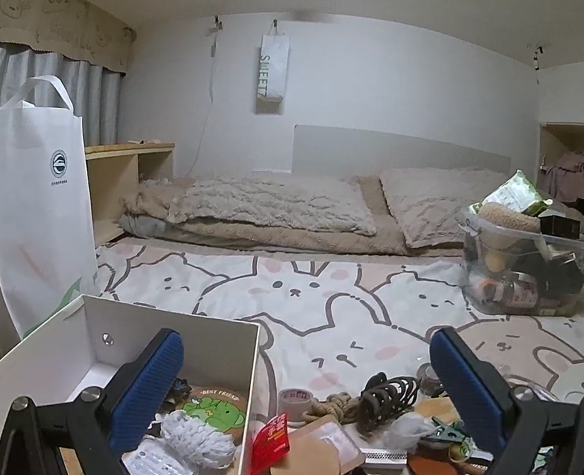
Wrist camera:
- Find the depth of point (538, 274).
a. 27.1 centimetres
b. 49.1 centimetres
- b
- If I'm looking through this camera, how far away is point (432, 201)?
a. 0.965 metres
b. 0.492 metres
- a
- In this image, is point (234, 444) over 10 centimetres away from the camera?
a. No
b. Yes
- b
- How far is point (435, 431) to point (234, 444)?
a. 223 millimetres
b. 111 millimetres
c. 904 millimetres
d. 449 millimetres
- a
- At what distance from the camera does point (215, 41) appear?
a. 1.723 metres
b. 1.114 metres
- b
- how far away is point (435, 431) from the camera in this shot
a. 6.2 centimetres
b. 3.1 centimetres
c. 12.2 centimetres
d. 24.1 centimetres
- d
